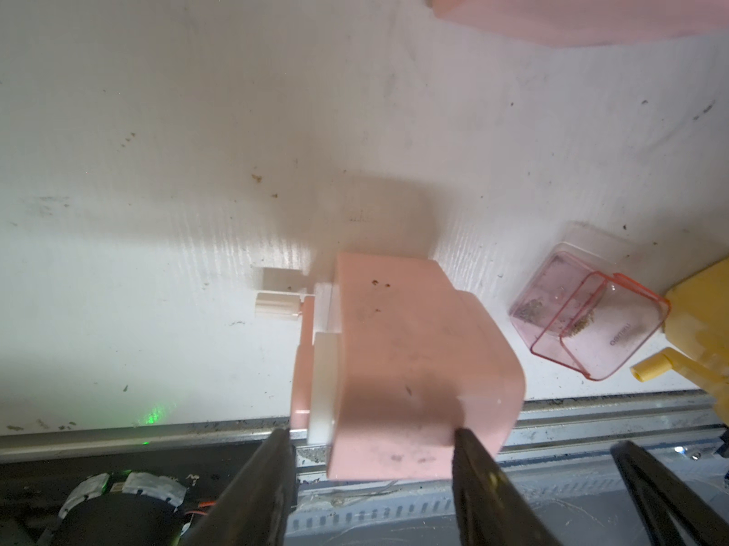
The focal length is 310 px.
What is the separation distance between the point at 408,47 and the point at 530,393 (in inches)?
8.71

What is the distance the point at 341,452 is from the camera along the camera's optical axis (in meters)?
0.09

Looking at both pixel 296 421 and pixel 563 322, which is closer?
pixel 296 421

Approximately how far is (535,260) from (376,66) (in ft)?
0.40

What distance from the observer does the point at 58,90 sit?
106 millimetres

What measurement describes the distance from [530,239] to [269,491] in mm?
153

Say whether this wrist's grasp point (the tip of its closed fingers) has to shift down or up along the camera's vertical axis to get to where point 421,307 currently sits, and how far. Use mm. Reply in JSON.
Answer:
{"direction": "up", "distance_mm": 38}

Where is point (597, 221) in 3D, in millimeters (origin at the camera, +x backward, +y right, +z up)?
(-157, 123, 25)

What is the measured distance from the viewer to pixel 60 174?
0.12m

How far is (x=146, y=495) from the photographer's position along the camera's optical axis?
17.8 cm

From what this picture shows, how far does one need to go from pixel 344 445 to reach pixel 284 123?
0.358 ft

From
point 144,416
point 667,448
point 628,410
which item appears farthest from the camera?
point 667,448

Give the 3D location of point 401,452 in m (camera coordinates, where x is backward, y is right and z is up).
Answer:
(-0.096, 0.012, -0.053)

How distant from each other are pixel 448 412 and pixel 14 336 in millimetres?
197

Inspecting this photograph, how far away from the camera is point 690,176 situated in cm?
15.1

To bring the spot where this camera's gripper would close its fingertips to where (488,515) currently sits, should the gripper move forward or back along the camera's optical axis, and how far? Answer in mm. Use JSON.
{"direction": "back", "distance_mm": 29}

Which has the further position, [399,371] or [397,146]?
[397,146]

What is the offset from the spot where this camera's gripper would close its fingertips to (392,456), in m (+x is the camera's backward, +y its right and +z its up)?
(-0.001, 0.006, -0.004)

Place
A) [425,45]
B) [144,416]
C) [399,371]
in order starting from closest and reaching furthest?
[399,371] → [425,45] → [144,416]

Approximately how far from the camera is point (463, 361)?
0.09 m

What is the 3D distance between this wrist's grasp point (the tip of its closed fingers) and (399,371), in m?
0.03

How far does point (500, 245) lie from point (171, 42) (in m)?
0.16

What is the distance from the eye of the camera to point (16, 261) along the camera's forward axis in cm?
13.1

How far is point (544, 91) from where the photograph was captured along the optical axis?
124mm

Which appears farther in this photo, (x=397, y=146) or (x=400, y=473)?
(x=397, y=146)

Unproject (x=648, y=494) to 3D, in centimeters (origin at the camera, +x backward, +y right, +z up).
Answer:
(-12.9, 12.4, -9.0)

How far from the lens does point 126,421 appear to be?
181 mm
